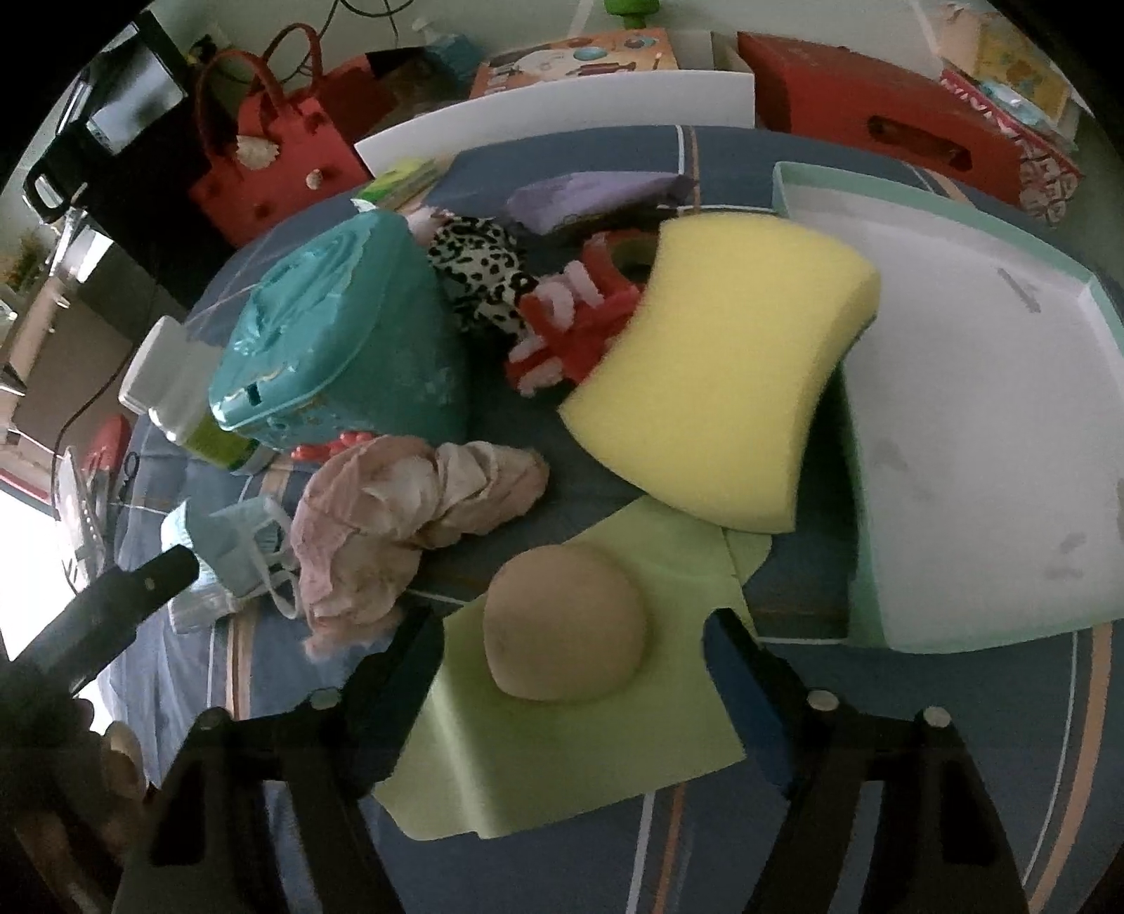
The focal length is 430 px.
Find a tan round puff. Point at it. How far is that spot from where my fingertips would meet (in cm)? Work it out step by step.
Where the fingertips would meet: pixel (571, 614), depth ≈ 12.9 cm
Tan round puff: pixel (566, 623), depth ≈ 12.0 cm
Forward = object depth - fingertip depth = 12.0 - 12.9 = -0.9 cm
Right of the fingertips ≈ -0.2 cm
Down from the fingertips ≈ 0.0 cm
Total distance = √(forward² + right² + down²) = √((-0.9)² + (-0.2)² + 0.0²) = 0.9 cm
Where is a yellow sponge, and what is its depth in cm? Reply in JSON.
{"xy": [731, 359], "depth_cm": 10.6}
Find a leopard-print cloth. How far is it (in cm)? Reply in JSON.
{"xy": [478, 271], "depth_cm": 14.5}
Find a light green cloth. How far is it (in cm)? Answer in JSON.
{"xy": [563, 739], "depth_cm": 12.3}
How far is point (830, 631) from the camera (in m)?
0.12
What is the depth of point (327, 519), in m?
0.11
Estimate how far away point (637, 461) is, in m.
0.12
